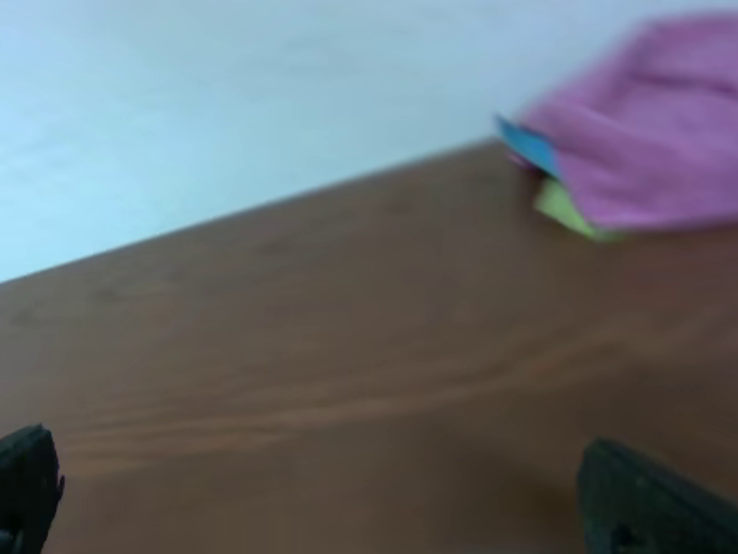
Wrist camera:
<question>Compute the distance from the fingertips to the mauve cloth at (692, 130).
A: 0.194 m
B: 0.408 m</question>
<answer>B</answer>
